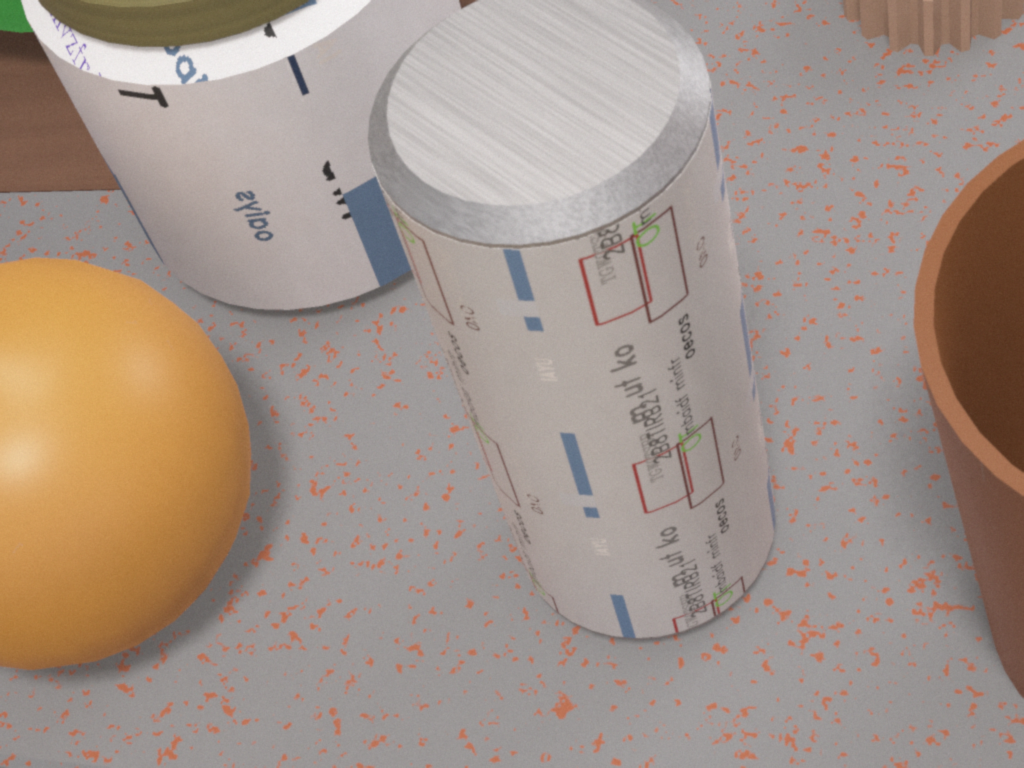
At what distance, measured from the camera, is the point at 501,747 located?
37.4cm

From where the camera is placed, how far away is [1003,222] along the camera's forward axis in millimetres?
312

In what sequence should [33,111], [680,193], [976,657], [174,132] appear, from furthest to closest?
[33,111] > [174,132] > [976,657] > [680,193]

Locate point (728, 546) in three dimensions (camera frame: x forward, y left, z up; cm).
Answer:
(36.0, -4.1, -3.1)

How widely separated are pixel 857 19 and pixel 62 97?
207 millimetres

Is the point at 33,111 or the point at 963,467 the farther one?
the point at 33,111

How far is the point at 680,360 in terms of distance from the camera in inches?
12.13

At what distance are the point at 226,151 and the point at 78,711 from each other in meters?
0.121

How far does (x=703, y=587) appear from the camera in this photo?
365 millimetres

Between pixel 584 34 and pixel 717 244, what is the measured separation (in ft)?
0.128

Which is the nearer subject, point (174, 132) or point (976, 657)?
point (976, 657)

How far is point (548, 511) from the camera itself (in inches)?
13.46

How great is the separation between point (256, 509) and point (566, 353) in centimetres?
14.0

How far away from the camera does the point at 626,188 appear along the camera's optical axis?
0.901 ft

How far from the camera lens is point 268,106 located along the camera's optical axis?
15.16 inches

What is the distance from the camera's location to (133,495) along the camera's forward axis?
354mm

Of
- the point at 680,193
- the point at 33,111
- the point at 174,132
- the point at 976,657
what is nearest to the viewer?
the point at 680,193

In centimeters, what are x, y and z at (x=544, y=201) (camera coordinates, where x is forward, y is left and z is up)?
(27.4, -0.5, 2.6)

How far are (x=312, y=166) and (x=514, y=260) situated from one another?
13.3 cm

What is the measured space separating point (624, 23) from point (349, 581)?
0.156 m

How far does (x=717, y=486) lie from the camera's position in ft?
1.124

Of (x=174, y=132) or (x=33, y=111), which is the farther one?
(x=33, y=111)

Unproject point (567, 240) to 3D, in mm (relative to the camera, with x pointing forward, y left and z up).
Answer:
(275, -8, 21)
